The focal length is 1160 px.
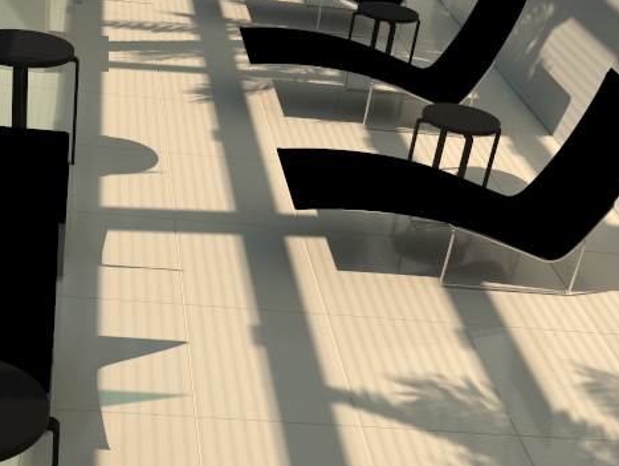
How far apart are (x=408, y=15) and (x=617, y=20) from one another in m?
1.92

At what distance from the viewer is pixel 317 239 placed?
7.62m

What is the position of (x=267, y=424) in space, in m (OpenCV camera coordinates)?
(-0.20, 0.92, 5.59)

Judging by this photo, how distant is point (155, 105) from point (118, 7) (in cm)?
270

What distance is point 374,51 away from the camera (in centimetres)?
1028

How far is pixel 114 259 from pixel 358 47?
156 inches

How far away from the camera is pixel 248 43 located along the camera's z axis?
31.9 feet

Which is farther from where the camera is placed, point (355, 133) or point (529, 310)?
point (355, 133)

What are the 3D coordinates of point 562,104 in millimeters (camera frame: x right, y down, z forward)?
(2075, -1015, 10203)

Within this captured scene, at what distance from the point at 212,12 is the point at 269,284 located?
5.74 metres

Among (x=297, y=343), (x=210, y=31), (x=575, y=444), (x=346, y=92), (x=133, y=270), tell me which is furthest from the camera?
(x=210, y=31)

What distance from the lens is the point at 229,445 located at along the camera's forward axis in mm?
5375

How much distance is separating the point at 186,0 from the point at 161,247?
5.72m

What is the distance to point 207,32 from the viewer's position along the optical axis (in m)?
11.4

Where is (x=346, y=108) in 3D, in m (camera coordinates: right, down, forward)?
(0.29, -1.00, 10.06)

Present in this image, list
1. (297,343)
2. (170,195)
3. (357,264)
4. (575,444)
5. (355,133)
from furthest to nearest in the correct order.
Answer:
(355,133)
(170,195)
(357,264)
(297,343)
(575,444)

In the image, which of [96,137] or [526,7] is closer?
[96,137]

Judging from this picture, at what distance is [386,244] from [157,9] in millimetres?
5137

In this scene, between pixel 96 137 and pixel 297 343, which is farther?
pixel 96 137

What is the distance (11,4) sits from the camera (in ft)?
31.1

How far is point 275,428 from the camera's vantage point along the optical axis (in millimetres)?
5568

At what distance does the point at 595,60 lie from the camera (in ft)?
32.5

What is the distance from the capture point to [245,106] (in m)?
9.72
